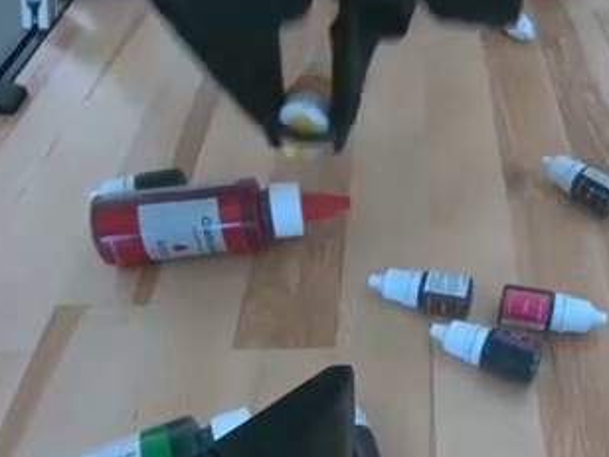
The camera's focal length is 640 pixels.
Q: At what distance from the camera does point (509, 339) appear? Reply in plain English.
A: The camera sees point (509, 339) at a depth of 257 mm.
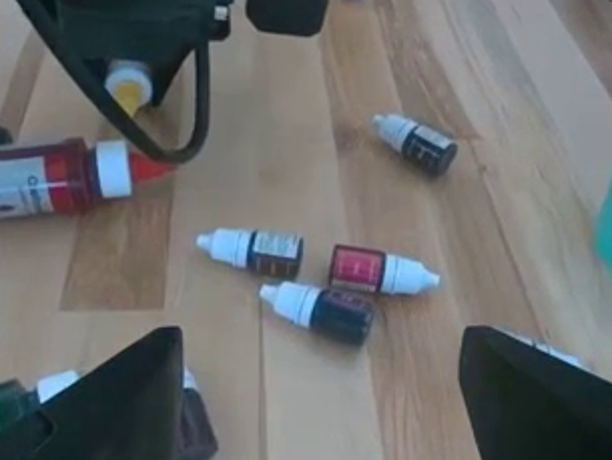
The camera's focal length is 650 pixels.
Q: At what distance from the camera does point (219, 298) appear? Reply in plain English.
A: The camera sees point (219, 298) at a depth of 291 mm.
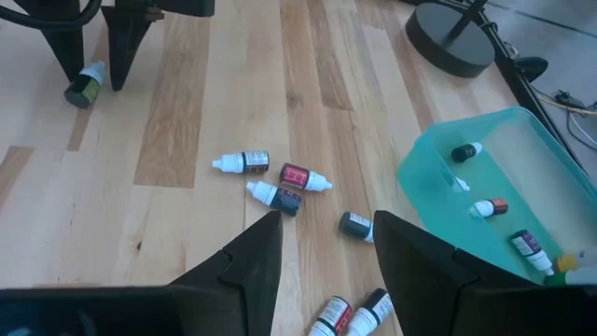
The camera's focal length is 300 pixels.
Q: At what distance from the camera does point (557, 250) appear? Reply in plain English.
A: The camera sees point (557, 250) at a depth of 348 mm.
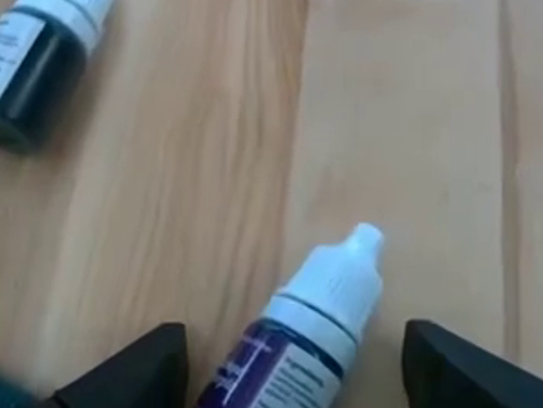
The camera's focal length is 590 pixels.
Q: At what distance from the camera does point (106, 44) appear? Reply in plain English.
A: The camera sees point (106, 44) at a depth of 119 mm.
